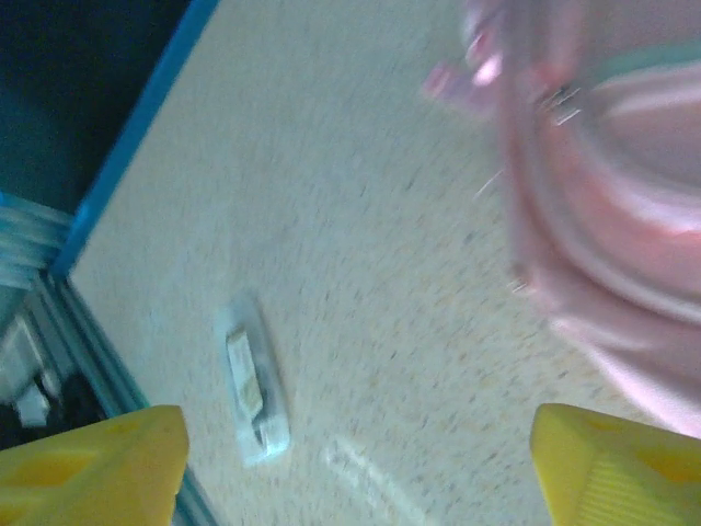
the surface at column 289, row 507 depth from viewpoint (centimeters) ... 30.4
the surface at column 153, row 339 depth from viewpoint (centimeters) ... 43.6
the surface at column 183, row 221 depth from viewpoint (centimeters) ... 46.0
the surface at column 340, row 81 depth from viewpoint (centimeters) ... 38.7
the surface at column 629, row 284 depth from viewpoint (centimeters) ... 15.4
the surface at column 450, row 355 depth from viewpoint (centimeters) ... 27.1
